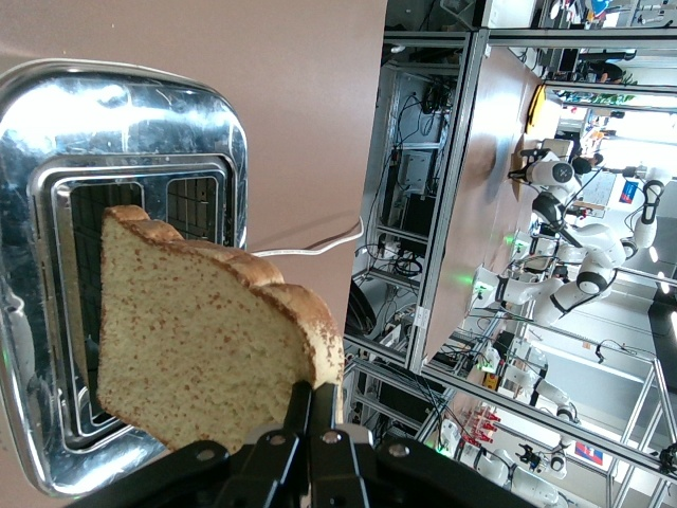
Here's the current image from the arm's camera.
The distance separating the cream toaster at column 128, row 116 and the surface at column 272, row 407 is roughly 0.16 m.
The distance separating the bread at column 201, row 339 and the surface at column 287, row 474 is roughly 0.09 m.
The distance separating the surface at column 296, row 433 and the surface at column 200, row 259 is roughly 0.09 m.
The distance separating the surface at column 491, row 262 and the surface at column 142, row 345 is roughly 2.17 m.
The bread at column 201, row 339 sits 0.18 m from the camera.
